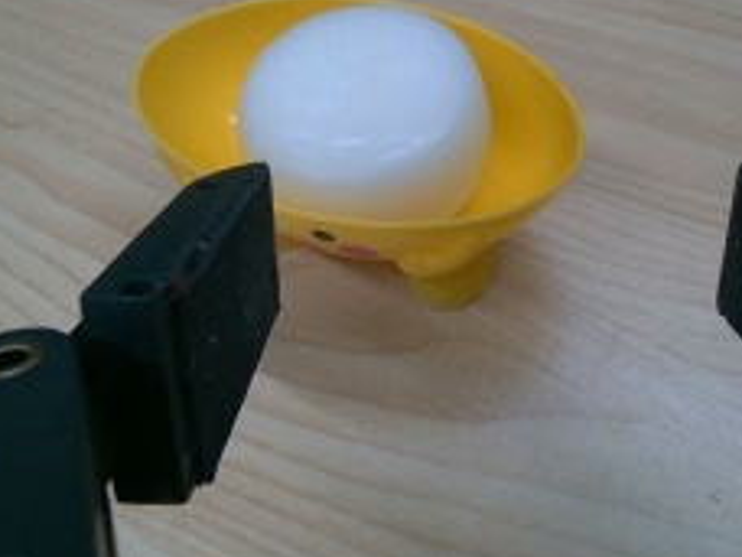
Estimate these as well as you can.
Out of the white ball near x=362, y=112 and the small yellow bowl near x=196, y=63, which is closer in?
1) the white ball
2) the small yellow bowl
1
